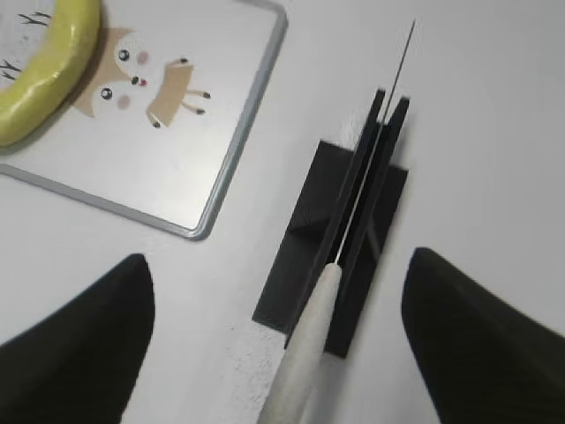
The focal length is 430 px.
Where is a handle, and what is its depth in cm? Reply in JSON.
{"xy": [283, 408], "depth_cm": 19.7}
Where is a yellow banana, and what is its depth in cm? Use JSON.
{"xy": [56, 68], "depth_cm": 35.3}
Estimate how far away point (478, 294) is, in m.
0.091
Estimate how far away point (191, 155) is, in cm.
36.6
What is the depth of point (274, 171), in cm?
36.8
